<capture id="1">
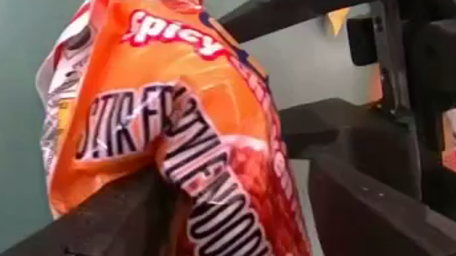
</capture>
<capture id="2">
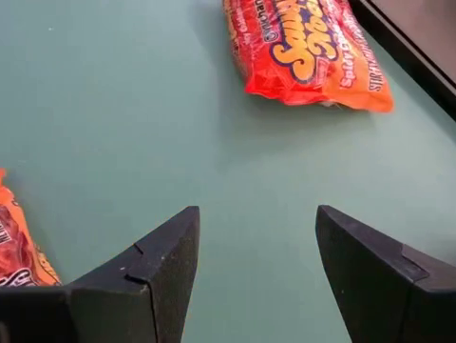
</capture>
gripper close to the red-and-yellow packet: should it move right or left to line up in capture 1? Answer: Left
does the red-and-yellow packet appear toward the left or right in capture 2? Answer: Right
